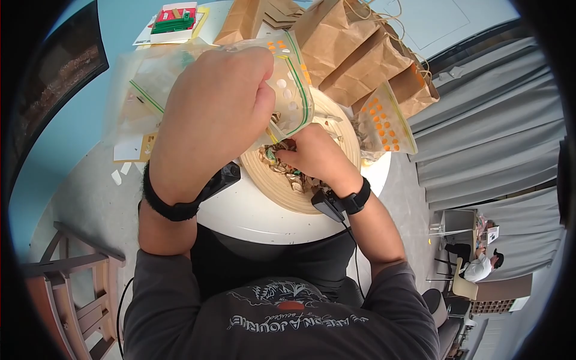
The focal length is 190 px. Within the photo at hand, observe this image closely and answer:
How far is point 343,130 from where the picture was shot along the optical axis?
0.430 metres

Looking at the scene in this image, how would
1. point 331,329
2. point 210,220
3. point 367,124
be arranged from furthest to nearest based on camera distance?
point 367,124, point 210,220, point 331,329

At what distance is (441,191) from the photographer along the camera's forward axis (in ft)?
5.709

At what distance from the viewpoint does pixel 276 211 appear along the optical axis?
35.2cm

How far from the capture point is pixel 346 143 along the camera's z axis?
42.9 centimetres

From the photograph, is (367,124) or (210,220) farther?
(367,124)

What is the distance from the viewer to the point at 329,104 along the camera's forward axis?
42.0 cm

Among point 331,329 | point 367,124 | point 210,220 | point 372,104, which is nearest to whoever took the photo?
point 331,329

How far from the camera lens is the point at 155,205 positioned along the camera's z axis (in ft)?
0.433

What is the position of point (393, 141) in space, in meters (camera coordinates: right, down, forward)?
(0.241, -0.095, 0.371)

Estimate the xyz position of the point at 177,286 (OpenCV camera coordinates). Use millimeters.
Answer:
(-151, 139, 185)

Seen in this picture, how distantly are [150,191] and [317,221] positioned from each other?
326mm

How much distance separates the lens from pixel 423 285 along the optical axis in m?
1.649

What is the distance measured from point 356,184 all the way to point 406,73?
331 mm

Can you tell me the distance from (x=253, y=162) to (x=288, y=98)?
12.3 centimetres

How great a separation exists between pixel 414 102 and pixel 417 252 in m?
2.038

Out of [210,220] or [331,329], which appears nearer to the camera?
[331,329]

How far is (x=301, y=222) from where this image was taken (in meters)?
0.370

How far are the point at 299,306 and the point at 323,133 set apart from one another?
0.294m

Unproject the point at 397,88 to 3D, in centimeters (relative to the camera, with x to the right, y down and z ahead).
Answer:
(27.1, -23.5, 36.0)

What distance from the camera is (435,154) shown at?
5.051ft

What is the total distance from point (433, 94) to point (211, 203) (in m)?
0.612
